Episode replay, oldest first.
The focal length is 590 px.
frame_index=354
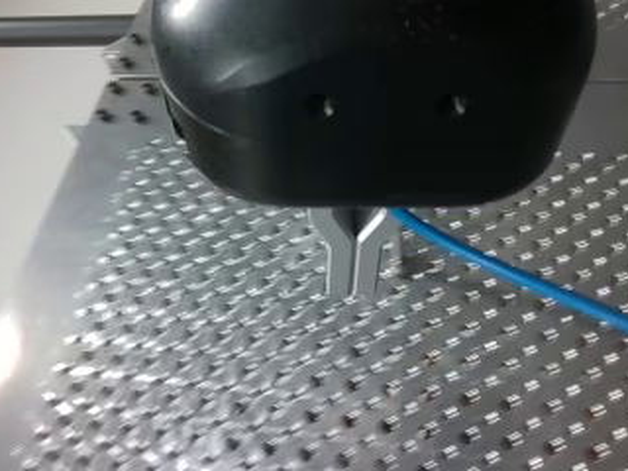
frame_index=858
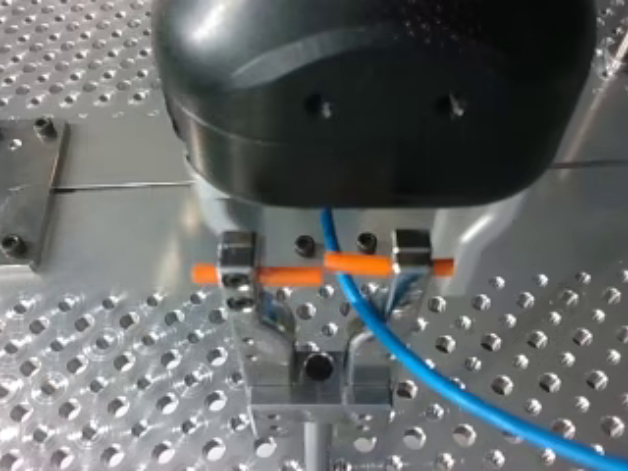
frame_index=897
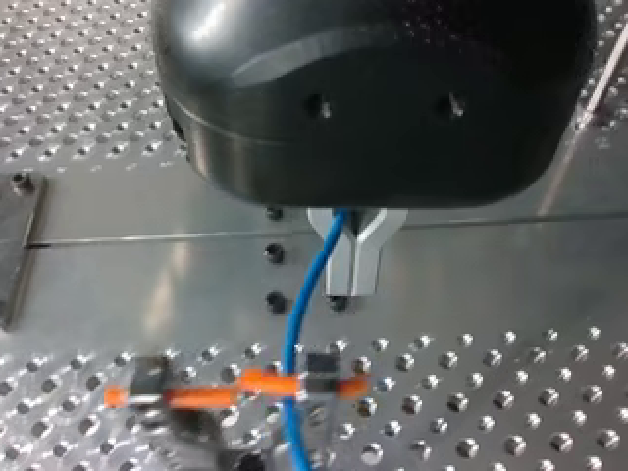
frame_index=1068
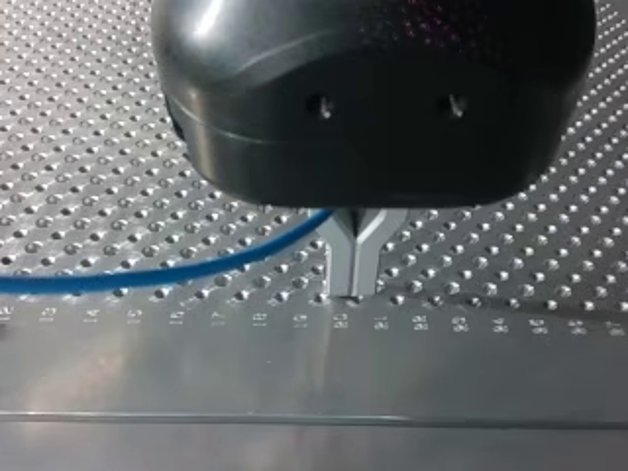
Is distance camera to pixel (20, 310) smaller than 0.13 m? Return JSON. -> {"value": false}
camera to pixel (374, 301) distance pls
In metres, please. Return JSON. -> {"value_m": 0.304}
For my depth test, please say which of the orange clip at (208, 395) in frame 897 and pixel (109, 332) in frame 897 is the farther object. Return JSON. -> {"value": "pixel (109, 332) in frame 897"}
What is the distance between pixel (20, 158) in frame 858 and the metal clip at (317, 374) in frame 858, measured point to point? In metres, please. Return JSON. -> {"value_m": 0.261}
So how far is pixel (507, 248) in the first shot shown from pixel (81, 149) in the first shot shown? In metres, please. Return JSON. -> {"value_m": 0.317}
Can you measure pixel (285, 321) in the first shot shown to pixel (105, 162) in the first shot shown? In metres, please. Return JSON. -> {"value_m": 0.198}
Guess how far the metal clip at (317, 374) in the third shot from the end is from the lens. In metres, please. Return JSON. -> {"value_m": 0.125}
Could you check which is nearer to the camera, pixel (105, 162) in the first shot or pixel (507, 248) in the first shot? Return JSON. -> {"value": "pixel (507, 248) in the first shot"}
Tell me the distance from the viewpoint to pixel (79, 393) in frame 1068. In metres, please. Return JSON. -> {"value_m": 0.252}
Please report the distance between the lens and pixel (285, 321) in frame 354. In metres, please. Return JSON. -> {"value_m": 0.352}
